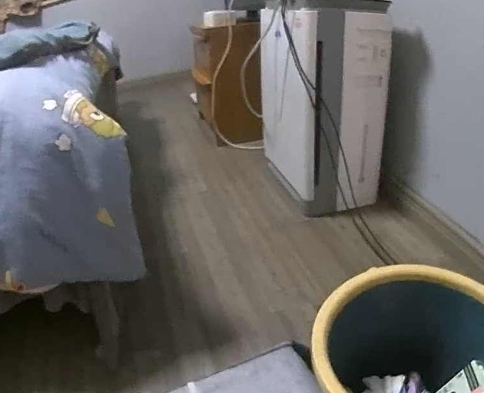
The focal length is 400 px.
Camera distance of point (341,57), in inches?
Roughly 35.7 inches
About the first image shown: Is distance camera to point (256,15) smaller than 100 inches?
Yes
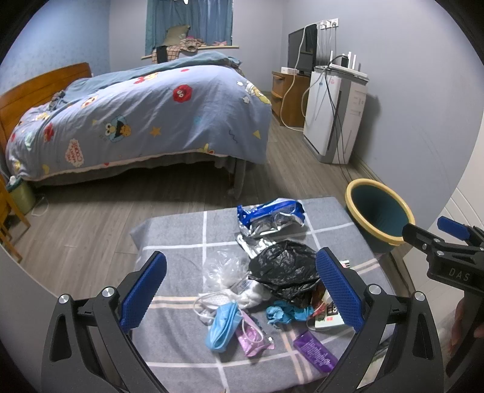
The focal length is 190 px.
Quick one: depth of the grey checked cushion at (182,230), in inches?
Roughly 16.1 inches
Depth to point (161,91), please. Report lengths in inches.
Roughly 23.4 inches
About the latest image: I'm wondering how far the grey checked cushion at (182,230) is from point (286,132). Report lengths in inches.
Roughly 53.6 inches
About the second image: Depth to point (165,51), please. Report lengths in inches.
Roughly 82.8 inches
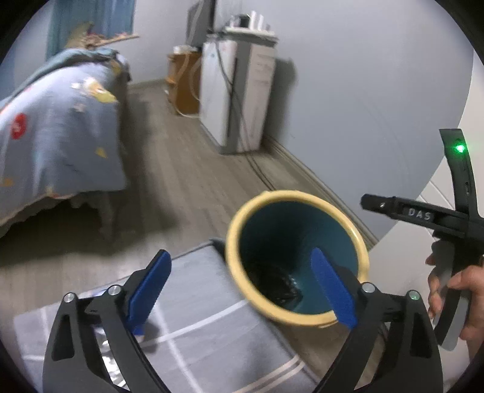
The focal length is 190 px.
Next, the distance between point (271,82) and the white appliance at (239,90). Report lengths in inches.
Roughly 6.9 inches
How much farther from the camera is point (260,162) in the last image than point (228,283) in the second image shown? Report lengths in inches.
25.1 inches
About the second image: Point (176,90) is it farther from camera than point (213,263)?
Yes
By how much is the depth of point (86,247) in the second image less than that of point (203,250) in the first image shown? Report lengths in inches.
17.3 inches
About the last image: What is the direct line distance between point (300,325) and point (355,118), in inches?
Roughly 25.2 inches
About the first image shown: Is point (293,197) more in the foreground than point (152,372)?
No
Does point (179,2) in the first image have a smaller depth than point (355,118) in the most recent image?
No
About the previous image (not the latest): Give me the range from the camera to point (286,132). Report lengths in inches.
Roughly 58.7 inches
